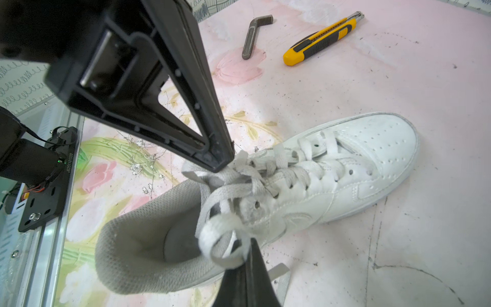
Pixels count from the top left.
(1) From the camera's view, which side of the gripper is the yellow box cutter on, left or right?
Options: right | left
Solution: right
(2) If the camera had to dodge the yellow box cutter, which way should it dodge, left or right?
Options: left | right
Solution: left
